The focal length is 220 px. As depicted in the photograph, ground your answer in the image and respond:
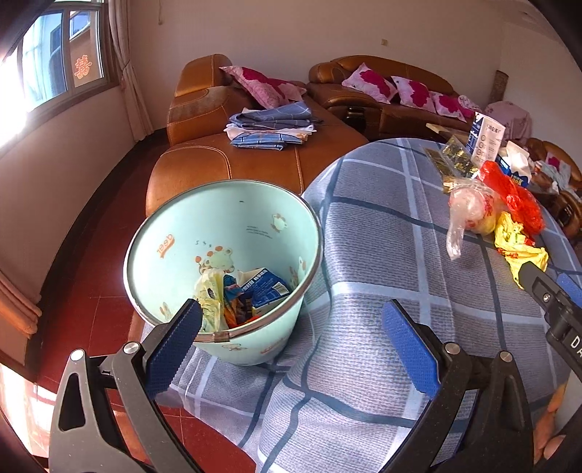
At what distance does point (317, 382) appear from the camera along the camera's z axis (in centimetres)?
16.6

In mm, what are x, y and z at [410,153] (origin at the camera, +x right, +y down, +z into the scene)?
(212, -151, 339)

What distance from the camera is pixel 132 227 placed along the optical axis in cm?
111.9

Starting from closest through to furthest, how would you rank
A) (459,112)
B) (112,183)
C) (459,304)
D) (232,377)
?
(459,304) → (232,377) → (112,183) → (459,112)

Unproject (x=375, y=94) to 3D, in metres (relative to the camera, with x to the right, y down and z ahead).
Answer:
(0.760, -1.309, 1.633)

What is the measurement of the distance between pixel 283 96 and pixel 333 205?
1.472 m

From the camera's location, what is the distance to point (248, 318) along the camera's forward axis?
1.094 ft

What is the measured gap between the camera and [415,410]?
9.9cm

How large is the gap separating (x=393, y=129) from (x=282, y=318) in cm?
198.4

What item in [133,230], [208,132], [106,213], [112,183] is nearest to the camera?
[208,132]

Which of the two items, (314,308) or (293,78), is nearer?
(314,308)

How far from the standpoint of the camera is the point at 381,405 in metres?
0.114

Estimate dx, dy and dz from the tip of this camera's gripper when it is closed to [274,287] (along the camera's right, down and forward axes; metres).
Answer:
(-0.027, 0.043, 0.223)

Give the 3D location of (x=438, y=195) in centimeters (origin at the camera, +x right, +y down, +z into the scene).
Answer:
(20.8, -6.1, 26.5)

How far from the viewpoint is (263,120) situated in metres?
0.860

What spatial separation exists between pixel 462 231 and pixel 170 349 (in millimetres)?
253

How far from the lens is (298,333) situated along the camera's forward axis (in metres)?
0.334

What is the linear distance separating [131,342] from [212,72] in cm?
145.5

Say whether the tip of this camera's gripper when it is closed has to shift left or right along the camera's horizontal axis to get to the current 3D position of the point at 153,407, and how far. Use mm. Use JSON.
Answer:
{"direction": "left", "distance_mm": 37}

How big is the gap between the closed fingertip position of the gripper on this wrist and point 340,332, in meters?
0.060

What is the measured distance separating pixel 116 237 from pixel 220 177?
88.5cm

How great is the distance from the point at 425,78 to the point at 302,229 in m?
2.913

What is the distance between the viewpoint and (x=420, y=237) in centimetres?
20.7

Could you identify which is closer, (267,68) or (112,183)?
(112,183)

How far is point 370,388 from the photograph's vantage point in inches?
4.97

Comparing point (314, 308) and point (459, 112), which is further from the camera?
point (459, 112)

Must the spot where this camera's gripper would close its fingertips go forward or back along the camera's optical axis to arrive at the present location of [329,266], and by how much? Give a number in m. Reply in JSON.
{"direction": "forward", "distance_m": 0.066}
